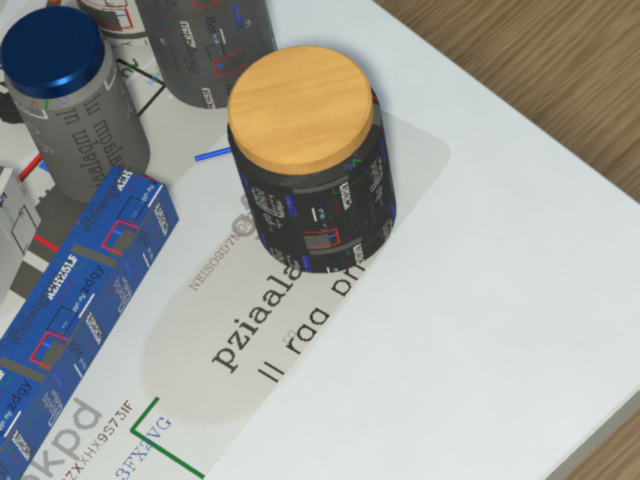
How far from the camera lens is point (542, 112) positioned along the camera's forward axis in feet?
6.722

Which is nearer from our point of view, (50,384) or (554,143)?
(50,384)

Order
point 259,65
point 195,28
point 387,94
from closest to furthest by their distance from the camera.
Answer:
point 259,65
point 195,28
point 387,94

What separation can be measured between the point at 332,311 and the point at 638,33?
1264 millimetres

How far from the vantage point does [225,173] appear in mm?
1010

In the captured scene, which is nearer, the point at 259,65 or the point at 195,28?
the point at 259,65

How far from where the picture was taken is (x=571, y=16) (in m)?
2.125

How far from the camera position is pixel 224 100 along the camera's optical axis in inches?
40.29

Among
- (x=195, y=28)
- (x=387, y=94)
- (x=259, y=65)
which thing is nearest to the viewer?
(x=259, y=65)

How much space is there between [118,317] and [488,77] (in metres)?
1.210

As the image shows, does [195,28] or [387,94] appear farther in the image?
[387,94]

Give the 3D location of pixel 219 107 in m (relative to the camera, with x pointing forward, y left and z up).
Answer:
(1.029, 0.066, 0.087)

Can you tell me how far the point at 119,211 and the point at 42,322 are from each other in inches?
3.33

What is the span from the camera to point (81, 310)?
920 millimetres

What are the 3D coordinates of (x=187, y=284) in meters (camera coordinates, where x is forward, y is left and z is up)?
(0.970, 0.082, -0.028)

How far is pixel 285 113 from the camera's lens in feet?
2.872

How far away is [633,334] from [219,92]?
1.011 feet

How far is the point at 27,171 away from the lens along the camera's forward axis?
103.2 cm

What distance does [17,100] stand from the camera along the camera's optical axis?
3.038 feet

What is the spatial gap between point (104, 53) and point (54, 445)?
0.233 m

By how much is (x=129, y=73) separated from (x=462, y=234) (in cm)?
26.3

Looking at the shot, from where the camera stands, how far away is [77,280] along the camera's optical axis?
3.055ft

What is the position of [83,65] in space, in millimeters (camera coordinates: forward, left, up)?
(907, 137, 101)
